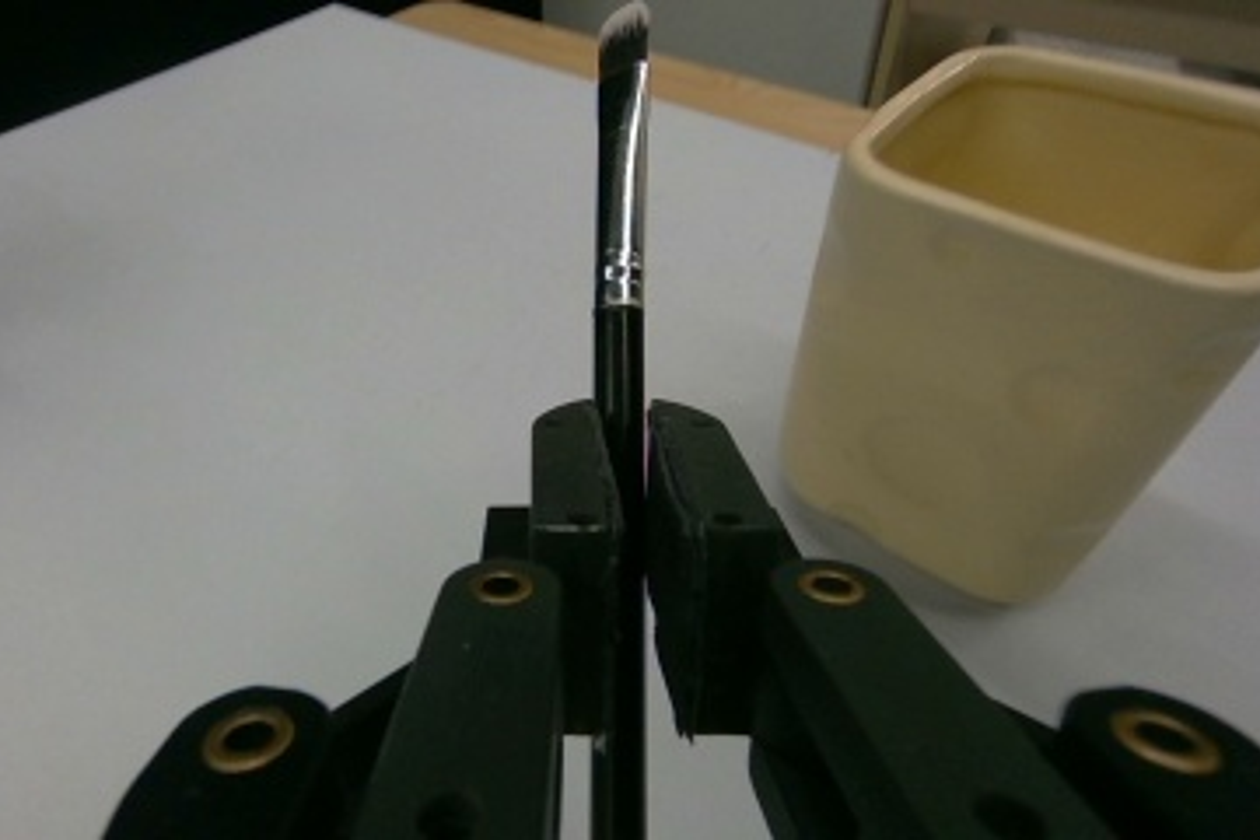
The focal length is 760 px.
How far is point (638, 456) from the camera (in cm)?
9.1
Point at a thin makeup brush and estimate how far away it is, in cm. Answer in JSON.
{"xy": [617, 771], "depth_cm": 8.1}
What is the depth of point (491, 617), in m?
0.065
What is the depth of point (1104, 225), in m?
0.191
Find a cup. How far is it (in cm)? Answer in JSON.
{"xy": [1058, 278], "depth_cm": 13.2}
